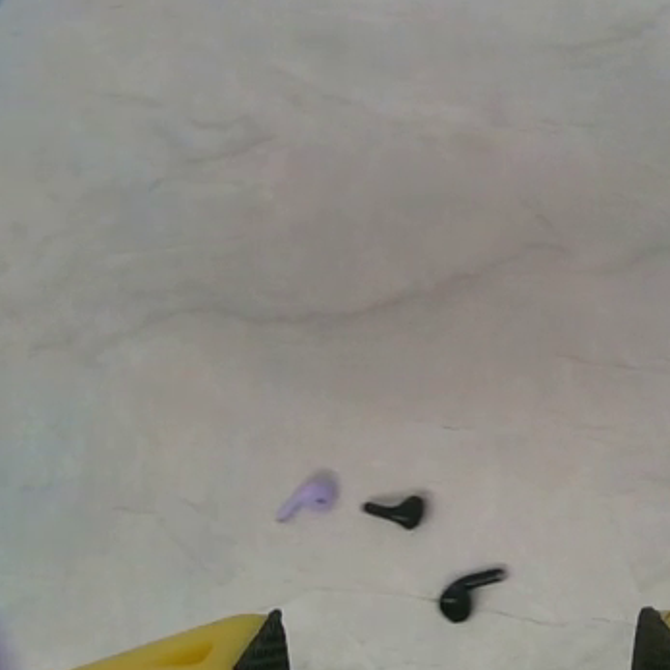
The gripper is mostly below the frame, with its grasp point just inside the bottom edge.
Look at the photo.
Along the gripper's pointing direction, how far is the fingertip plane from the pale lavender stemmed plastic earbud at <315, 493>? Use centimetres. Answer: roughly 24.5 cm
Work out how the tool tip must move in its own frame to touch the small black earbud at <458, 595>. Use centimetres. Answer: right by 0.3 cm, down by 16.7 cm, forward by 18.9 cm
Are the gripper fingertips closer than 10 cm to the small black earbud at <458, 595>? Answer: no
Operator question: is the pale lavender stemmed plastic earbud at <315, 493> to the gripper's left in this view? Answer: yes
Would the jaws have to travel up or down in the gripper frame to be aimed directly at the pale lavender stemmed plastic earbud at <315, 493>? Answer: down
